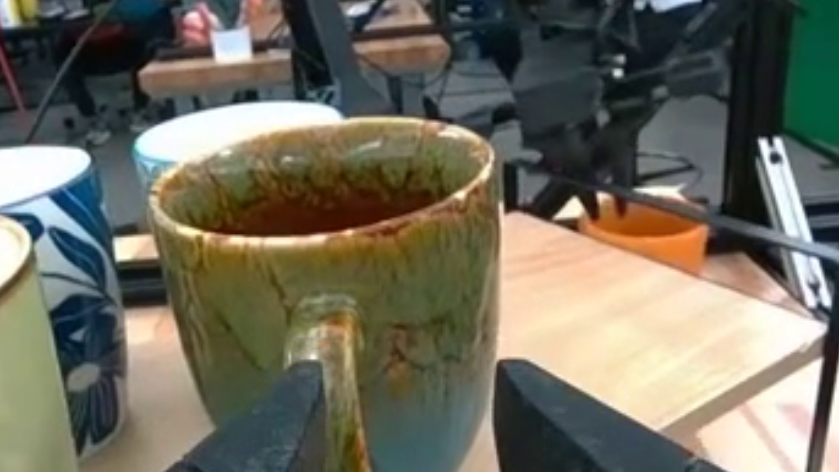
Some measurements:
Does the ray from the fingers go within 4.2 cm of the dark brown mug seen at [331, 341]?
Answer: yep
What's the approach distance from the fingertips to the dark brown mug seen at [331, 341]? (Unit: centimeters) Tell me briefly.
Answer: Approx. 5.9 cm.
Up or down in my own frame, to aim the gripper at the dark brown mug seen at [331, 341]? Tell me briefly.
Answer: It's down.
